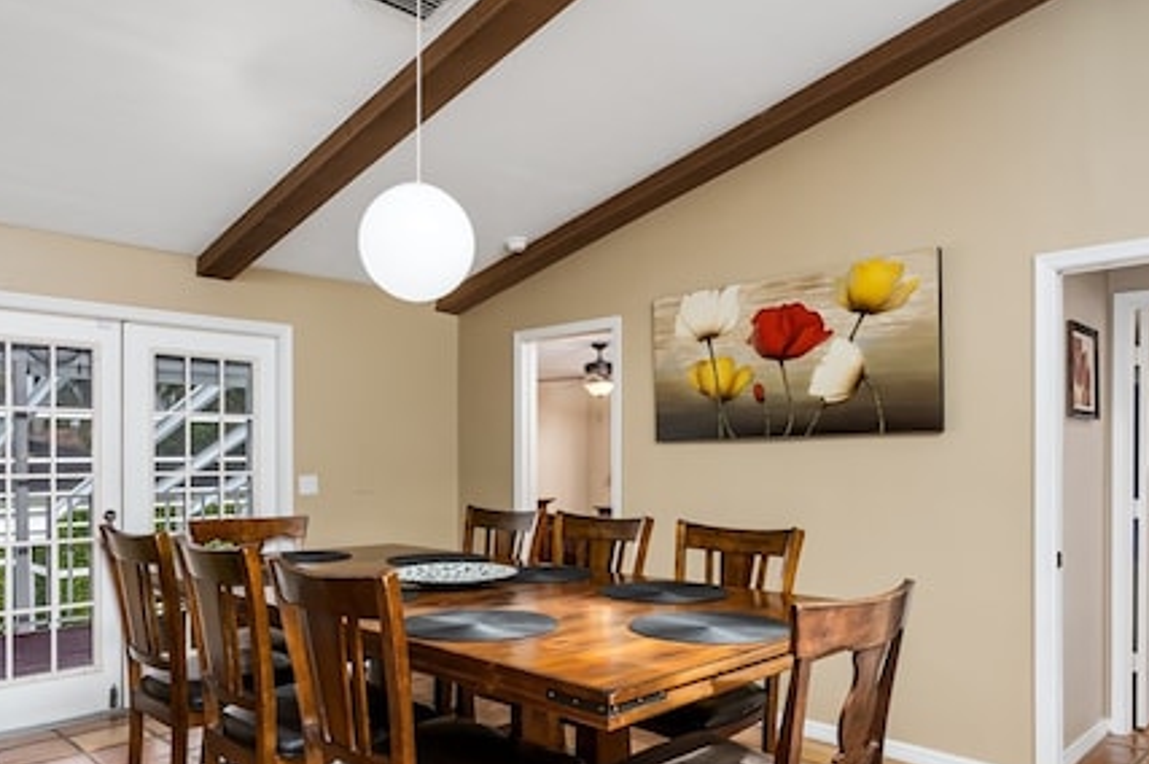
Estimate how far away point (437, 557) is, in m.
3.300
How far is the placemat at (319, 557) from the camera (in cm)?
318.4
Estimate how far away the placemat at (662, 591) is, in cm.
252.0
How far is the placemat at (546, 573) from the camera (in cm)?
290.3
